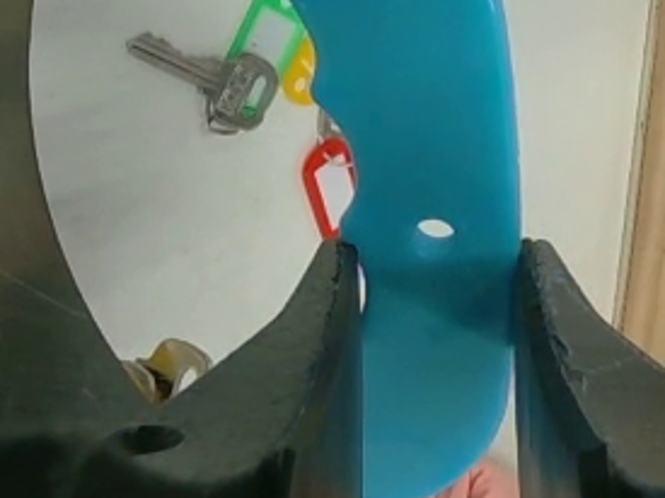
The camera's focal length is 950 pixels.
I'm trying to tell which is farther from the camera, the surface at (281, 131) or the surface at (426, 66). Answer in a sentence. Seen from the camera, of the surface at (281, 131) and the surface at (426, 66) the further one is the surface at (281, 131).
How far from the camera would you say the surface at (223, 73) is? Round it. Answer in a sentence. The picture puts the surface at (223, 73) at a depth of 0.30 meters.
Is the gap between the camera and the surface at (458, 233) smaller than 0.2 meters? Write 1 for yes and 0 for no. 1
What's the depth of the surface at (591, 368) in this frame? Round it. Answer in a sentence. From the lens, the surface at (591, 368) is about 0.09 meters away.
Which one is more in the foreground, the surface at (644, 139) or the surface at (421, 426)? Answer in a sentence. From the camera's viewpoint, the closer of the surface at (644, 139) and the surface at (421, 426) is the surface at (421, 426).
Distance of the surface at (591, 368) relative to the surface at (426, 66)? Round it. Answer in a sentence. The surface at (426, 66) and the surface at (591, 368) are 0.05 meters apart.
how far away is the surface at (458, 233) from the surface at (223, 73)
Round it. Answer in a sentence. In the real scene, the surface at (223, 73) and the surface at (458, 233) are separated by 0.18 meters, point to point.
